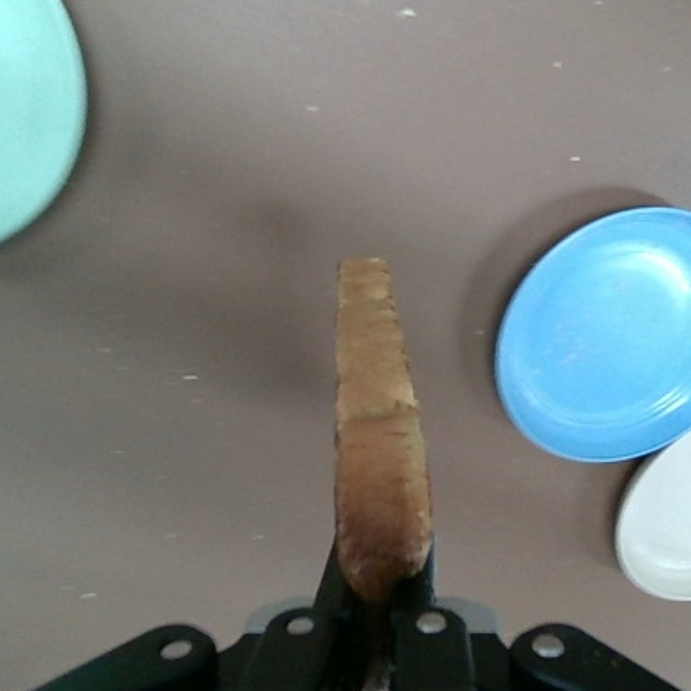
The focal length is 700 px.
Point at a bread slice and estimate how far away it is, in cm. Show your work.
Position in the image: (381, 468)
Edge pixels: (336, 430), (419, 430)
Size in pixels = 419 - 336 = 83 px
Real size: about 1.7 cm
Distance = focal length * real size / size in pixels = 700 * 1.7 / 83 = 14.3 cm
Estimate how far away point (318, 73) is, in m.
0.398
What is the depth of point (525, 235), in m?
0.468
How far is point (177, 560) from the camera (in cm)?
50.9
